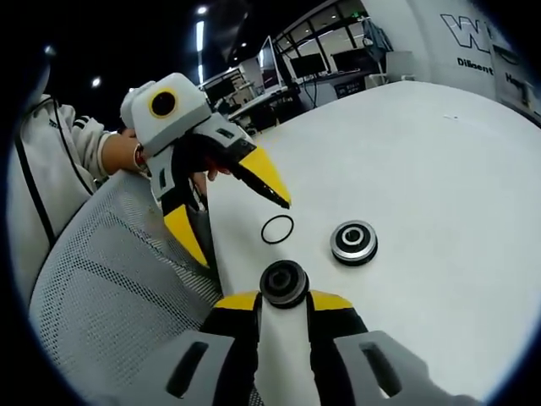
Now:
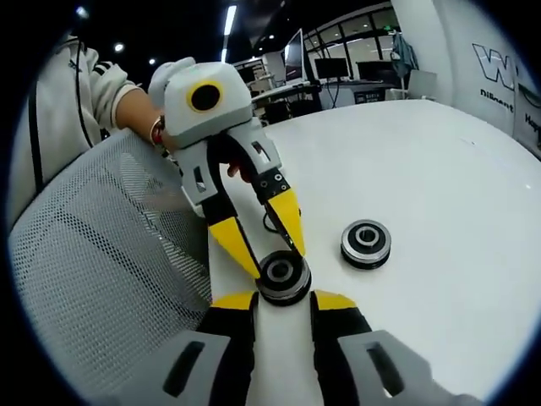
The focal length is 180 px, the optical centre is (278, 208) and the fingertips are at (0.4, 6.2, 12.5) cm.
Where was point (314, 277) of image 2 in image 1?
[310, 280]
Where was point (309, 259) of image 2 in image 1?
[305, 263]
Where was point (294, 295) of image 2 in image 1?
[293, 299]
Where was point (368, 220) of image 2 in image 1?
[352, 221]
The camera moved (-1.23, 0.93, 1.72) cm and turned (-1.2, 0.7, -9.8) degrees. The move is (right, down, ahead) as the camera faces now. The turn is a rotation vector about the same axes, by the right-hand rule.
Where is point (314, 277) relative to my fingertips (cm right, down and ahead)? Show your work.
Same point in image 1: (310, 280)
Lens distortion: small
With the camera's turn undone = (310, 280) rotated by (1.2, -0.7, 9.8) degrees = (295, 280)
Disparity in x = 295 - 314 = -19 px
Pixels from centre = 295 - 278 = 17 px
Depth = (focal length * move right - pixels from centre * move ahead) / disparity = (180 * (-1.23) - 17 * 1.72) / (-19) = (-221.4 - 29.24) / (-19) = -250.64 / (-19) = 13.2 cm
Right of the camera ~ 2.8 cm
Down from the camera ~ 5.4 cm
From the fingertips = (right, down, depth) - fingertips = (2.8, 5.4, 13.2) - (0.4, 6.2, 12.5) = (2.4, -0.8, 0.7) cm
Between the fingers? maybe
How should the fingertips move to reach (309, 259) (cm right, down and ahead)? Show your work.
Same point in image 1: (305, 263)
Lens distortion: small
With the camera's turn undone = (305, 263) rotated by (1.2, -0.7, 9.8) degrees = (293, 262)
Disparity in x = 293 - 309 = -16 px
Pixels from centre = 293 - 278 = 15 px
Depth = (focal length * move right - pixels from centre * move ahead) / disparity = (180 * (-1.23) - 15 * 1.72) / (-16) = (-221.4 - 25.8) / (-16) = -247.2 / (-16) = 15.4 cm
Right of the camera ~ 2.8 cm
Down from the camera ~ 4.5 cm
From the fingertips = (right, down, depth) - fingertips = (2.8, 4.5, 15.4) - (0.4, 6.2, 12.5) = (2.4, -1.7, 2.9) cm
Between the fingers? no
